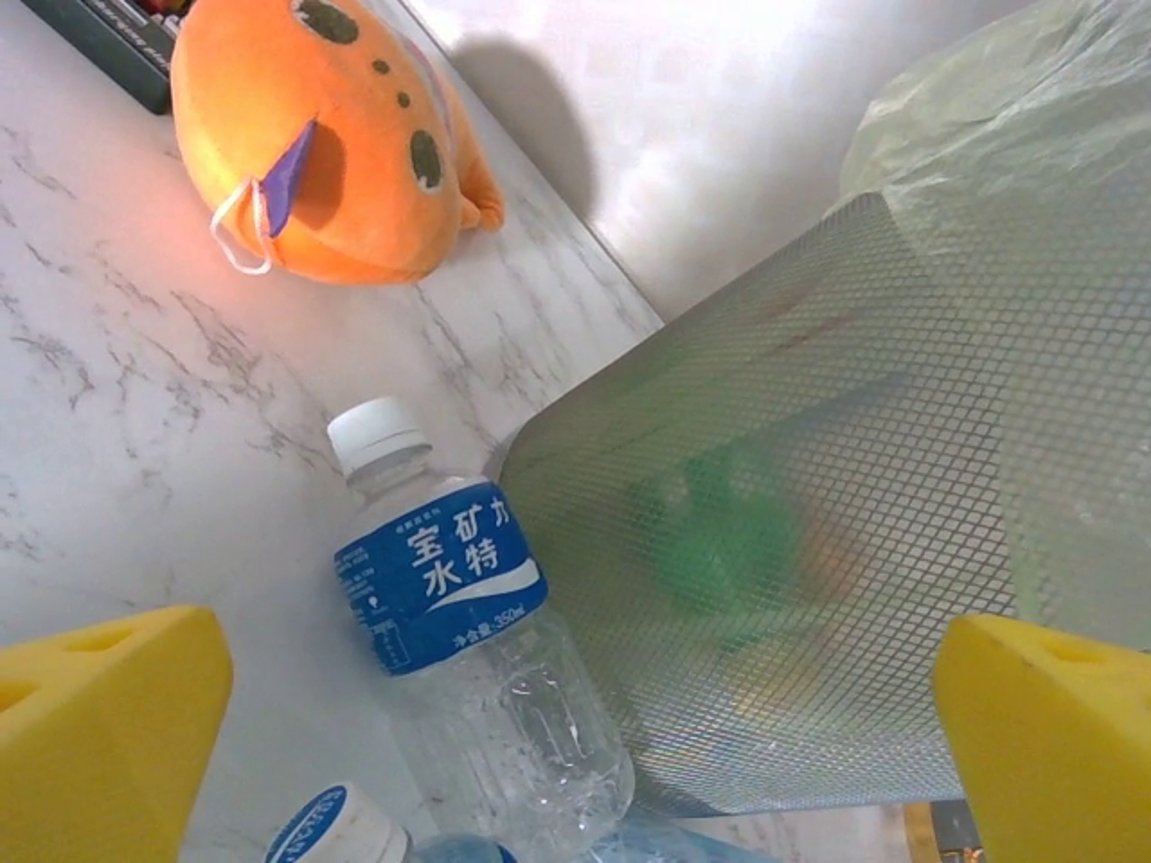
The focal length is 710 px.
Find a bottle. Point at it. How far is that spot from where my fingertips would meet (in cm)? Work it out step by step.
Where the fingertips would meet: pixel (580, 647), depth ≈ 9.5 cm
Bottle: pixel (513, 750), depth ≈ 21.9 cm
Forward = object depth − fingertip depth = 21.9 − 9.5 = 12.4 cm
Right of the fingertips ≈ -2.0 cm
Down from the fingertips ≈ 7.1 cm
Distance = √(forward² + right² + down²) = √(12.4² + (-2.0)² + 7.1²) = 14.4 cm
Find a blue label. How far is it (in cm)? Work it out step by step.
Location: (445, 576)
Edge pixels: (359, 618), (524, 538)
Size in pixels = √((524 − 359)² + (618 − 538)²) = 183 px
Physical size ≈ 5.9 cm
Distance from the camera = focal length × physical size ÷ size in pixels = 710 × 5.9 ÷ 183 = 22.9 cm
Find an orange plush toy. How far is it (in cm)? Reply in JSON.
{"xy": [330, 148], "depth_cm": 23.2}
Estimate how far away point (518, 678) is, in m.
0.224
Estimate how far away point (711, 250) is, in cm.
56.6
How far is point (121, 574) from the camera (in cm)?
20.0
